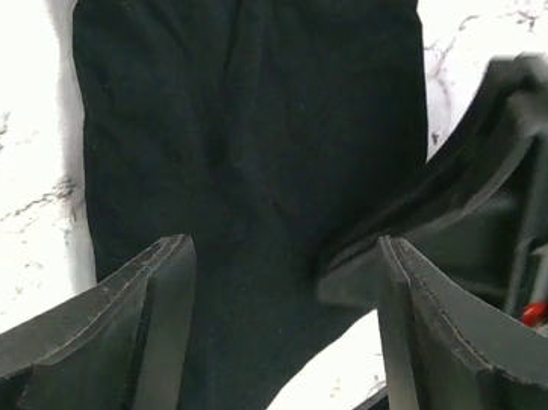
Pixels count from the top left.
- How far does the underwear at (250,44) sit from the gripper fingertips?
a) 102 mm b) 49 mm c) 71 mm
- a)
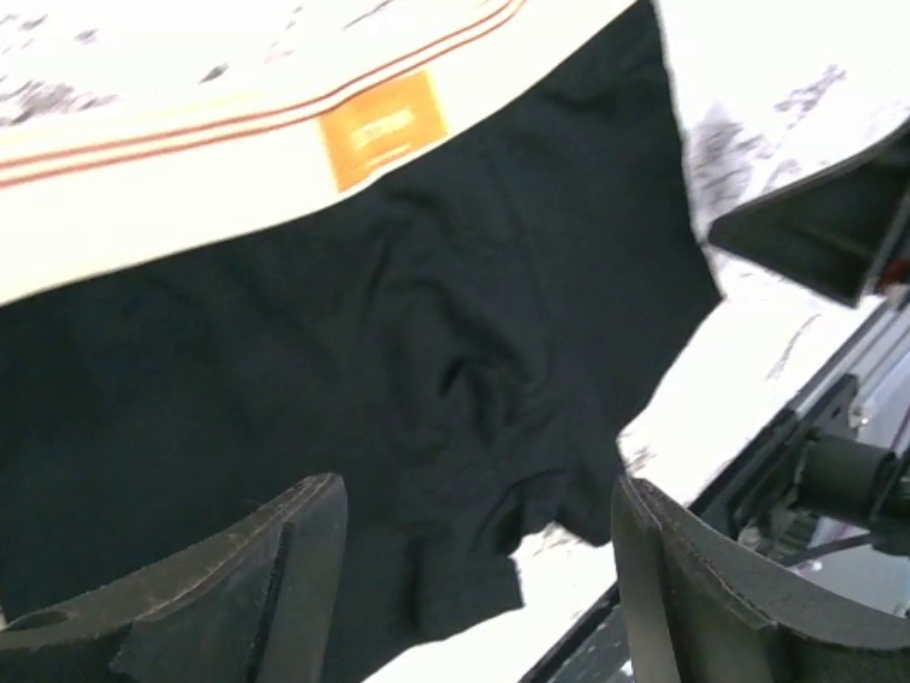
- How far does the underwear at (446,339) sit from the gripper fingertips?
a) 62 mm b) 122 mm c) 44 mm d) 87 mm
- b)
